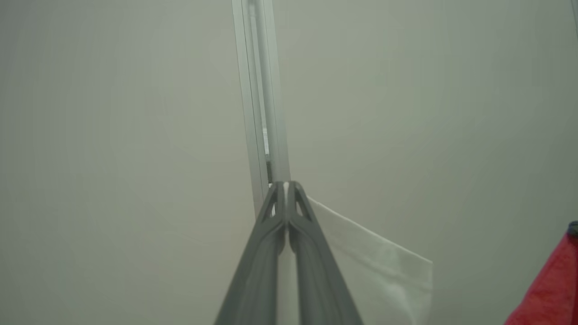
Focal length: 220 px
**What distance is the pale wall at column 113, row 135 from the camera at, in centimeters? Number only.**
31.7

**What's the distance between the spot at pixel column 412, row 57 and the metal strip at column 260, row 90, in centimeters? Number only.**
33.3

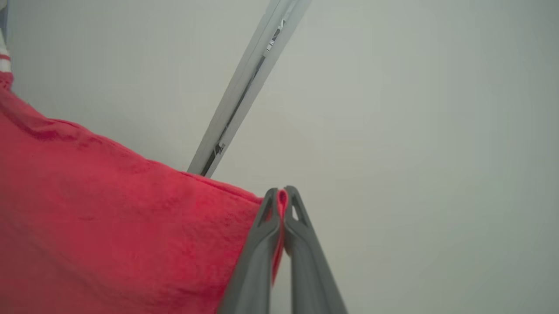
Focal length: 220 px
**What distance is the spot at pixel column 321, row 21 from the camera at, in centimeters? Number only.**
43.5

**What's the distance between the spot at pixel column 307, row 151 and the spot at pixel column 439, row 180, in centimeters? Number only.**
27.0

